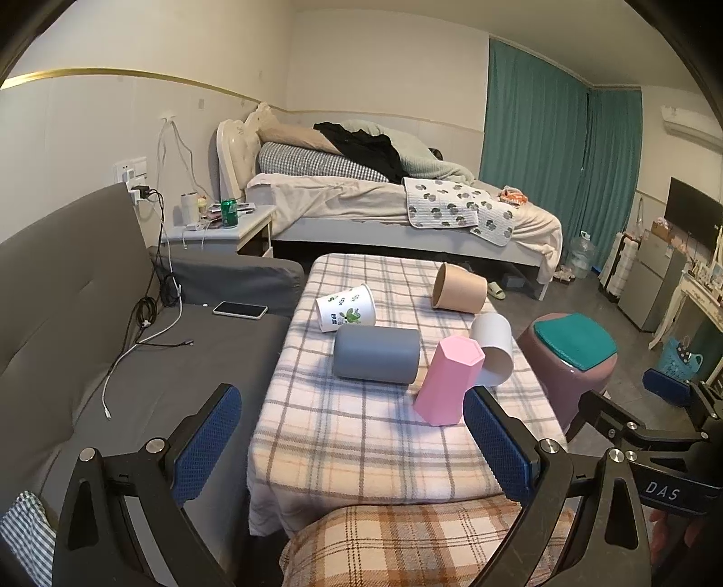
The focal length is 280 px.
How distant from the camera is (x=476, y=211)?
1.375 metres

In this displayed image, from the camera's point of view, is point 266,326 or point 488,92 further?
point 488,92

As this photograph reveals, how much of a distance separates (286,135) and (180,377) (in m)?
1.592

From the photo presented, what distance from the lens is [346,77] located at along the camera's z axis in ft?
6.978

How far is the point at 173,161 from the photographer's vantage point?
90.9cm

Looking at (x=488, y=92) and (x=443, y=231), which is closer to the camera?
(x=443, y=231)

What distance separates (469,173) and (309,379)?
1.896 meters

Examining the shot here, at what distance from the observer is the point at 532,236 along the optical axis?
140.6 cm

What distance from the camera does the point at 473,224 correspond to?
139.5cm

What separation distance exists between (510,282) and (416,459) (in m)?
1.871

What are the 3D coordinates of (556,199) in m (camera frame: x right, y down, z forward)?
(2.602, -1.401, 2.612)

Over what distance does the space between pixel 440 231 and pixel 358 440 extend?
139.8cm

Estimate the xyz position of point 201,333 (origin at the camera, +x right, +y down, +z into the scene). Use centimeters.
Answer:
(-42.6, 6.6, 71.4)

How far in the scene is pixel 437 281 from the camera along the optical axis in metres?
0.542

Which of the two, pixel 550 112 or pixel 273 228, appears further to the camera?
pixel 550 112

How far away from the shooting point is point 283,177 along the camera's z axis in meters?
1.444

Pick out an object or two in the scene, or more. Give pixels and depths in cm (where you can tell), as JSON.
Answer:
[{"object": "tan cup", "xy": [459, 289], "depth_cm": 47.2}, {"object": "grey cup", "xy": [374, 355], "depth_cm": 32.3}, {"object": "grey sofa", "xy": [68, 316]}, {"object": "phone", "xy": [239, 309], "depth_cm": 80.8}, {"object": "plaid-covered table", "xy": [361, 443], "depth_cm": 27.8}, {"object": "white printed cup", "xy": [345, 307], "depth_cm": 41.3}]

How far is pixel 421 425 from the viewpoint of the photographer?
0.302 m
